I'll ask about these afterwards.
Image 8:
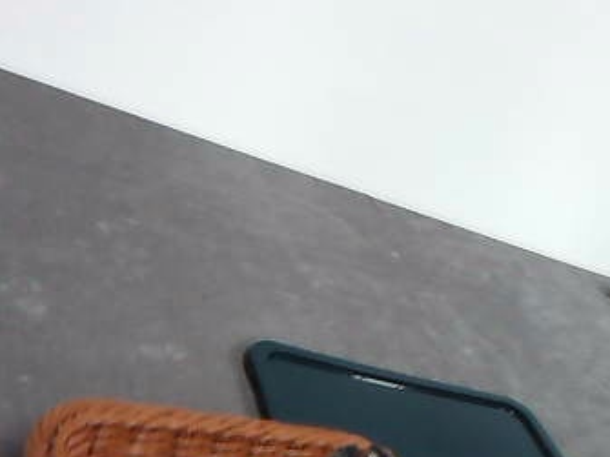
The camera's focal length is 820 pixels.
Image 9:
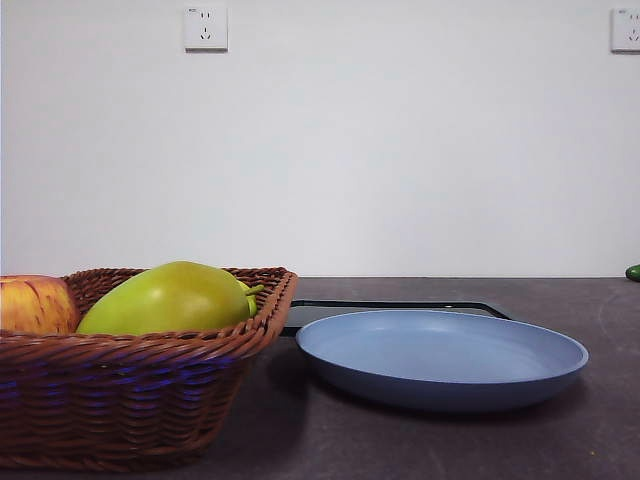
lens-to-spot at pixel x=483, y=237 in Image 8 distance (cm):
102
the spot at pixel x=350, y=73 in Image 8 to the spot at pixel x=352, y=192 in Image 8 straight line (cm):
14
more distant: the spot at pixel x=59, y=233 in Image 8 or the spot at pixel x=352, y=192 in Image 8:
spot at pixel x=352, y=192 in Image 8
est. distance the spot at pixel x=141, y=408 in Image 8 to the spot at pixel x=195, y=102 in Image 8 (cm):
51
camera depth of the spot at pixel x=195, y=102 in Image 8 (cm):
83
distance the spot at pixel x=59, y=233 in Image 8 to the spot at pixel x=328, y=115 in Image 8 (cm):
37
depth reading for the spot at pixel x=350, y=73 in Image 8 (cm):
85
